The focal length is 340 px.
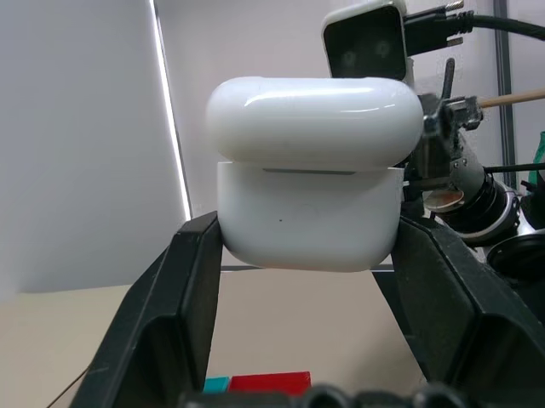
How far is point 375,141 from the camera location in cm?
7.2

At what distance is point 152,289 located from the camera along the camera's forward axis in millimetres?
64

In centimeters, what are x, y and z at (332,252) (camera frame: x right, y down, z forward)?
(1.6, 1.2, 8.9)

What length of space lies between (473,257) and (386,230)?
2.3cm

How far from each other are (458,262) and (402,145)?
27mm

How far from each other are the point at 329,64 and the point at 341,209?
0.126 metres

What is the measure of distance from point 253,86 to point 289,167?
20mm

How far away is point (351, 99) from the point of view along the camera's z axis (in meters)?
0.070

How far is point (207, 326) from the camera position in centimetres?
7.5

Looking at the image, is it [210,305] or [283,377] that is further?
[283,377]

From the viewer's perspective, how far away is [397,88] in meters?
0.071

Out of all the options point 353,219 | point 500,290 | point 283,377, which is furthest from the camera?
point 283,377

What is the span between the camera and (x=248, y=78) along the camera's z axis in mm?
77

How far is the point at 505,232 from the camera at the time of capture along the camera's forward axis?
0.296m

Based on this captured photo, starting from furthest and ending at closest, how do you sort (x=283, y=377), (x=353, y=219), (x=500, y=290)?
(x=283, y=377) → (x=353, y=219) → (x=500, y=290)

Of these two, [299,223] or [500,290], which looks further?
[299,223]

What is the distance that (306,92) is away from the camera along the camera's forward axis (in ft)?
0.235

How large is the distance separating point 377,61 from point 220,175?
0.126 metres

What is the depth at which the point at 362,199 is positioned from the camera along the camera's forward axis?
3.36 inches

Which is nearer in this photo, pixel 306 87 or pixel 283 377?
pixel 306 87

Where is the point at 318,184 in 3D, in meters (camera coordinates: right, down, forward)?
(0.012, -0.006, 0.086)

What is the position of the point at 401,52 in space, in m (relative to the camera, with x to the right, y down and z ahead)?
(0.065, -0.078, 0.169)
